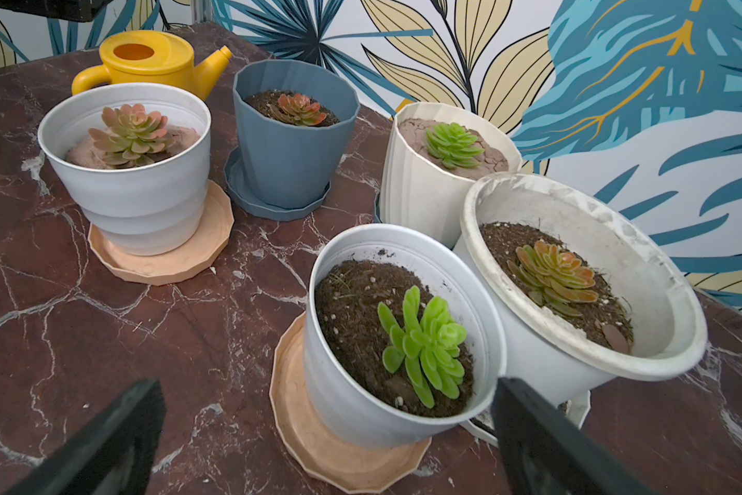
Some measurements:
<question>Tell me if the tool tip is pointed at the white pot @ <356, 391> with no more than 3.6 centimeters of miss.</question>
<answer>No</answer>
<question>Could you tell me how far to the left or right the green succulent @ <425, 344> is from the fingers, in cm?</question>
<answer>right: 5.9</answer>
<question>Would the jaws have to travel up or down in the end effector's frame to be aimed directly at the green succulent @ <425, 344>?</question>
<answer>down</answer>
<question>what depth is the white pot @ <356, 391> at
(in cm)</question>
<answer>18.3</answer>
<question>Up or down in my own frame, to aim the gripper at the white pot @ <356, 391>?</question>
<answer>down</answer>
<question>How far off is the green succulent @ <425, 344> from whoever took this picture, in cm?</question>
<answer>21.2</answer>
